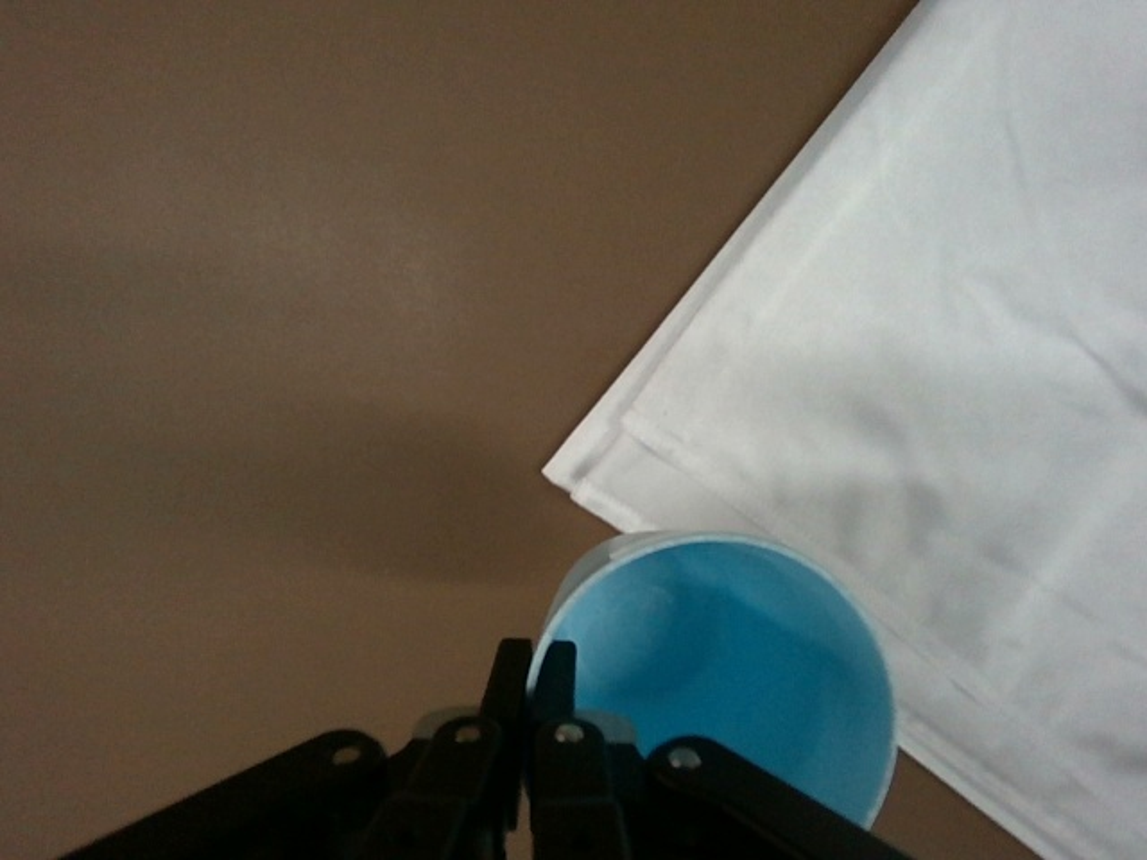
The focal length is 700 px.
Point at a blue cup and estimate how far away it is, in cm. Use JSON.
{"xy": [707, 635], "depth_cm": 21.2}
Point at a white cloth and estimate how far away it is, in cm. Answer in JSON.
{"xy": [893, 386], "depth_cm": 30.7}
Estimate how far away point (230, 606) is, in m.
0.332
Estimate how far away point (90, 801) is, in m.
0.349
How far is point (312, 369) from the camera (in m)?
0.314
